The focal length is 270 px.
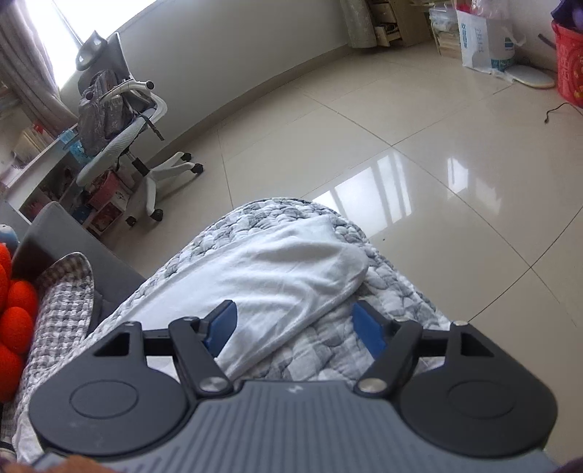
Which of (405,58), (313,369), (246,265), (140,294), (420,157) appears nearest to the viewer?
(313,369)

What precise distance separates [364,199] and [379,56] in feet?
4.51

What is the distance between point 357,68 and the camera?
1.44 m

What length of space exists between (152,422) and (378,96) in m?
1.36

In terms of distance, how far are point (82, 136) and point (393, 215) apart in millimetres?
1475

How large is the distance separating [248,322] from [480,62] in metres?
1.51

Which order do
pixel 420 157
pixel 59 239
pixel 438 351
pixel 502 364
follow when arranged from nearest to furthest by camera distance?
pixel 502 364 → pixel 438 351 → pixel 59 239 → pixel 420 157

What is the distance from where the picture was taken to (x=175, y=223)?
3.811 feet

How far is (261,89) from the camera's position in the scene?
5.717 ft

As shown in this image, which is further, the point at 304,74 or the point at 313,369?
the point at 304,74

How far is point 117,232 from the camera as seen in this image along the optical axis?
1.49m

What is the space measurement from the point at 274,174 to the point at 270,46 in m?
1.23

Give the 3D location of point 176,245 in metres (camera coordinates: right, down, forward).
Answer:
(-0.476, 0.016, 1.046)

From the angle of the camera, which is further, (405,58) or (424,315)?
(405,58)

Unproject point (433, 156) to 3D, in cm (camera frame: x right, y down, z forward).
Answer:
(43.5, -26.2, 72.9)

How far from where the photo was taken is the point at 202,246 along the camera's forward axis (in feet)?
0.83

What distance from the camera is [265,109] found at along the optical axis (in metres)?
1.56

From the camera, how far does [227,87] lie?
1.67 meters

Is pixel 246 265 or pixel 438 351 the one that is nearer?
pixel 438 351

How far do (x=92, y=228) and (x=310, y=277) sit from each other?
81.75 inches

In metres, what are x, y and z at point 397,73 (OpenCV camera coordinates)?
(0.578, -0.923, 1.197)

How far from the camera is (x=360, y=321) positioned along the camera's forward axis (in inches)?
4.32

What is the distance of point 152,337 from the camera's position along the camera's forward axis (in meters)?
0.08
